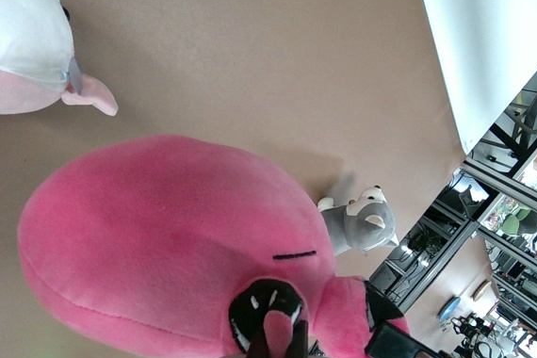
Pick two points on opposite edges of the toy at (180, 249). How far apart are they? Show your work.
True size ≈ 16.3 cm
Edges: (17, 238), (334, 260)
Apparent size = √((334 - 17)² + (260 - 238)²) = 318 px
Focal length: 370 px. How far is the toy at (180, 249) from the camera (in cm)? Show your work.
Distance = focal length · true size / apparent size = 370 · 16.3 / 318 = 19.0 cm
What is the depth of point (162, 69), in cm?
43.9
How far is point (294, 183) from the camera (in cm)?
22.0
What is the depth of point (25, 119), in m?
0.38
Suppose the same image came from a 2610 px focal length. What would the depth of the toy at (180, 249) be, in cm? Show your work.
Distance = focal length · true size / apparent size = 2610 · 16.3 / 318 = 133.8 cm
